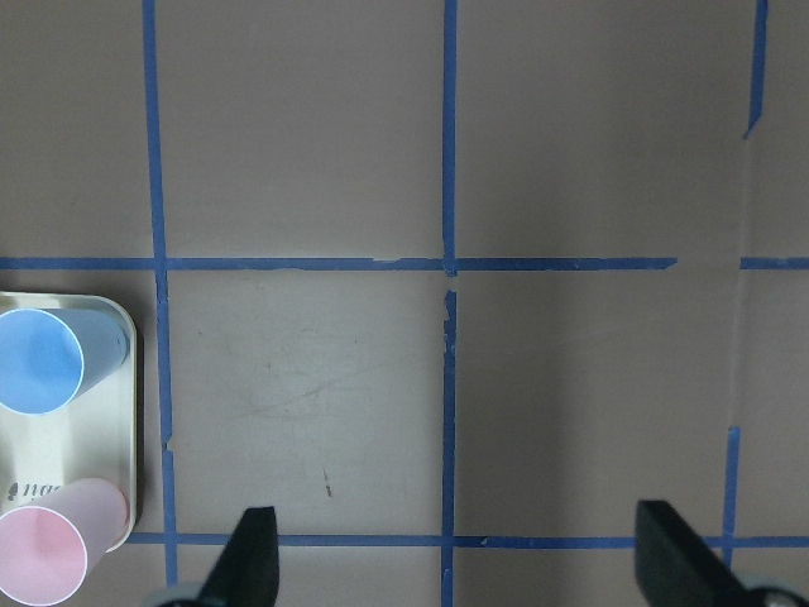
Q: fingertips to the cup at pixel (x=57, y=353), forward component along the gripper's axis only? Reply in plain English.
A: About 29.9 cm.
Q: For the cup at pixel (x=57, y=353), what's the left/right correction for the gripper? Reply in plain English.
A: For the cup at pixel (x=57, y=353): 29.1 cm left.
